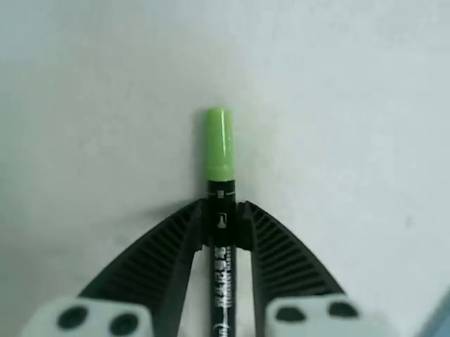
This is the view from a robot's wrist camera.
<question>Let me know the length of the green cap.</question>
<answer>Approx. 2.9cm.</answer>
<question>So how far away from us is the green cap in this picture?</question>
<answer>Approx. 12.5cm.</answer>
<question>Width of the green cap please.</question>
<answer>Approx. 1.1cm.</answer>
